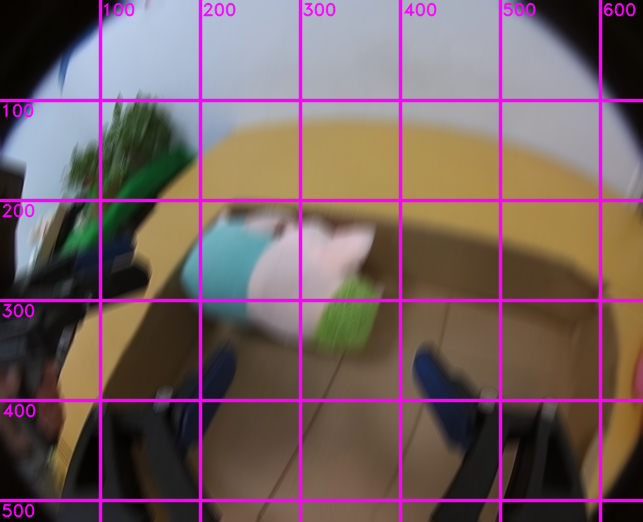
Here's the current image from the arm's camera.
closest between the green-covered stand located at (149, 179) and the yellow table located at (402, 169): The yellow table
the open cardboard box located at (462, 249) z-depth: 204mm
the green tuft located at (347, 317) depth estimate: 183mm
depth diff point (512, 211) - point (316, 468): 128mm
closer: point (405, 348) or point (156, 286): Point (405, 348)
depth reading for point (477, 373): 184mm
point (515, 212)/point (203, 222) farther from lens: Point (203, 222)
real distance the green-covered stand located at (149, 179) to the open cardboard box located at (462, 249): 1104mm
